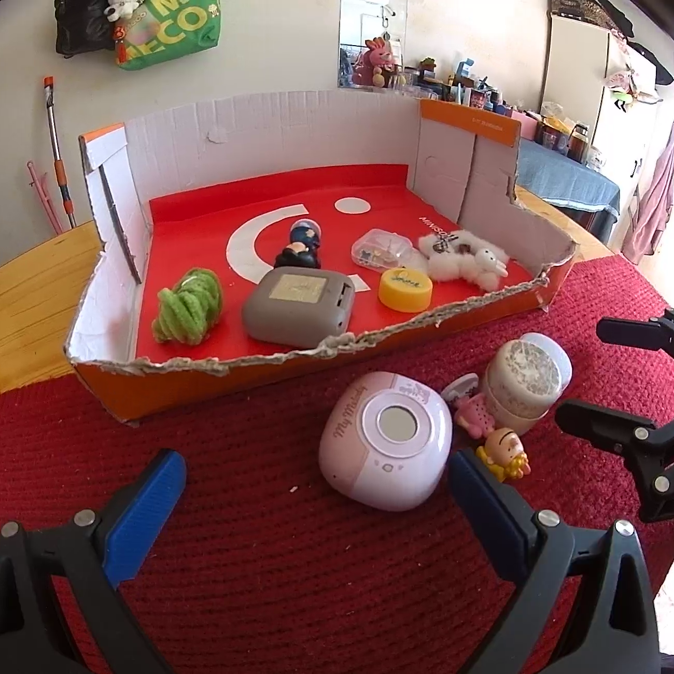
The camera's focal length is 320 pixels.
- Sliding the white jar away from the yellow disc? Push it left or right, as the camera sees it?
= right
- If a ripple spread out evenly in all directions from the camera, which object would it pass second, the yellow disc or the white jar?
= the yellow disc
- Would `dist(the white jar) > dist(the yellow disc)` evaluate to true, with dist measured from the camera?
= no
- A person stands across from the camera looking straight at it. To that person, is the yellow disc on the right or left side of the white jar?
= right
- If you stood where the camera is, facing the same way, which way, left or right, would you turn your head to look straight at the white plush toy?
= right
